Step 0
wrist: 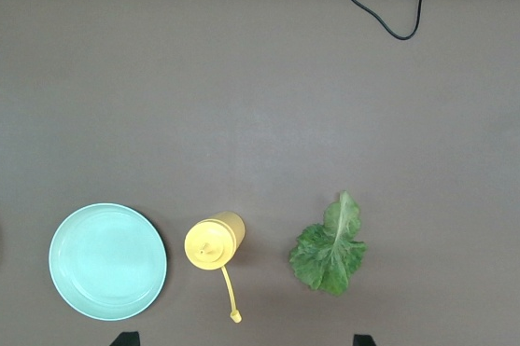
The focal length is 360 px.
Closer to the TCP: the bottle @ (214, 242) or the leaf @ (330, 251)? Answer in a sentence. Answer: Pretty sure it's the bottle.
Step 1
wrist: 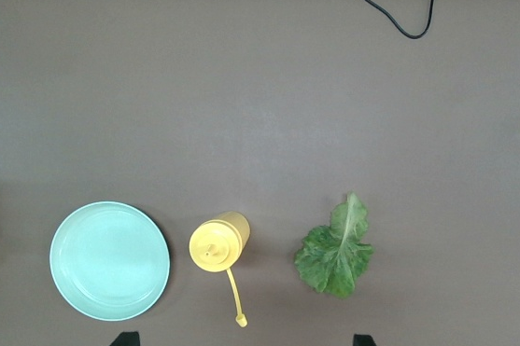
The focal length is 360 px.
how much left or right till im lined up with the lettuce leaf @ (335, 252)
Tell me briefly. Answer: About 114 mm right.
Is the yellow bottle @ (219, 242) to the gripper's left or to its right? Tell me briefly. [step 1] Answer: From what I can see, left.
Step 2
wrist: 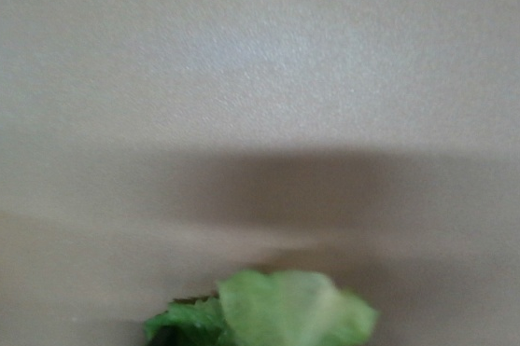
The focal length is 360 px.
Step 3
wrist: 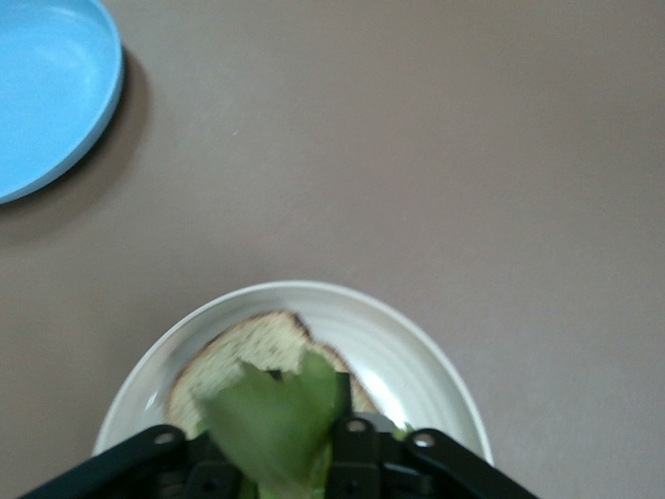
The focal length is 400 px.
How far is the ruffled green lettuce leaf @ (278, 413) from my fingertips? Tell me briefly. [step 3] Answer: Around 54 mm to the ruffled green lettuce leaf @ (278, 413).
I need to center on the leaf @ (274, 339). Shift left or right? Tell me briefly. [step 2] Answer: Right, as far as I can tell.
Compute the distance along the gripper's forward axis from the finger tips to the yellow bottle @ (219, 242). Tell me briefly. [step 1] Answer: Looks like 273 mm.
